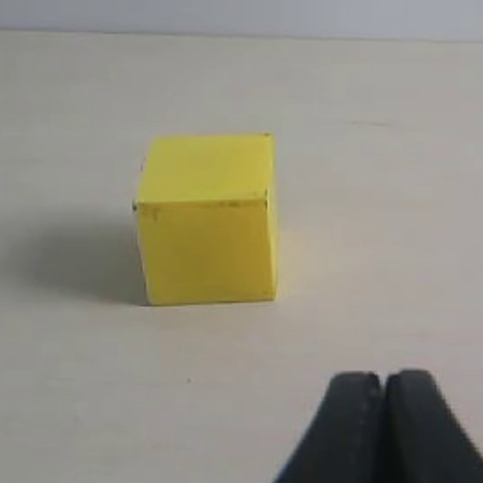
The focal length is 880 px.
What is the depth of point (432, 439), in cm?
9.6
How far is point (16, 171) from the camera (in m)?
0.490
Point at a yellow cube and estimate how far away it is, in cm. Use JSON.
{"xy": [207, 218], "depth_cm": 37.3}
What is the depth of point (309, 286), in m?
0.404
